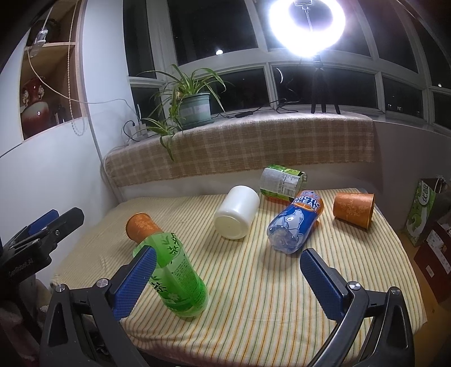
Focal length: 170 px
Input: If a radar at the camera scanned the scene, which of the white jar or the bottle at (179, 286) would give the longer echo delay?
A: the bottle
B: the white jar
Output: B
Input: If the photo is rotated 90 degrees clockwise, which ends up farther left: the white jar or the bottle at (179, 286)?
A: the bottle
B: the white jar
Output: A
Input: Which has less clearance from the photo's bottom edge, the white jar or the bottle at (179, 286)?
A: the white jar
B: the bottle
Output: B
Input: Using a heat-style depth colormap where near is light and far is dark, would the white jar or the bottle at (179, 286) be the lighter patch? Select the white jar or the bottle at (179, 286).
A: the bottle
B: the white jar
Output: A
